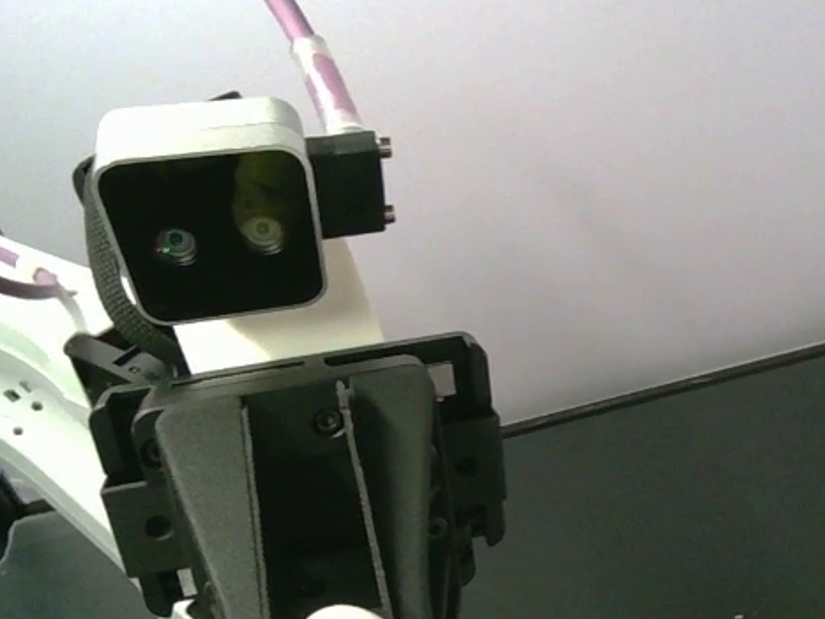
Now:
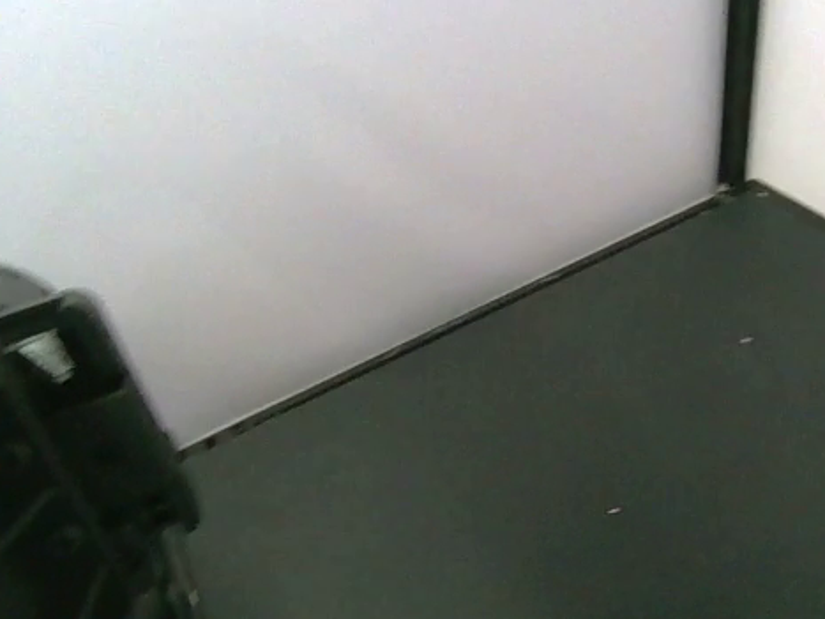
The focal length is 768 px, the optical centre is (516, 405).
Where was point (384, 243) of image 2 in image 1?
[555, 319]
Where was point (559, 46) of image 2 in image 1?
[754, 171]
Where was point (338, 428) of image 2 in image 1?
hidden
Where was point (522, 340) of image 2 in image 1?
[667, 434]
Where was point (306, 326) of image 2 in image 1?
hidden
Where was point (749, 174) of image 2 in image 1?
out of view
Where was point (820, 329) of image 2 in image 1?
out of view
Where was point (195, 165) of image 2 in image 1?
[413, 223]
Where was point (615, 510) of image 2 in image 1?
[740, 616]
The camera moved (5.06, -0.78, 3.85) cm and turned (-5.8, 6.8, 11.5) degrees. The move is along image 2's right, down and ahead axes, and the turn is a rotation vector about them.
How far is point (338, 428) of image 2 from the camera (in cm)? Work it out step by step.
In image 1: hidden, so can't triangulate
Depth by eye ≈ 70.2 cm
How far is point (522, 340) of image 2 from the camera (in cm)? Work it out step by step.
In image 1: (667, 434)
Lens distortion: small
With the camera's turn undone = (667, 434) rotated by (5.8, -6.8, -11.5) degrees = (570, 335)
Parallax in x = 570 − 522 = 48 px
Pixels from centre = 570 − 516 = 54 px
Depth = (focal length × move right − pixels from centre × move ahead) / parallax = (768 × 5.06 − 54 × 3.85) / 48 = (3886.08 − 207.9) / 48 = 3678.18 / 48 = 76.6 cm
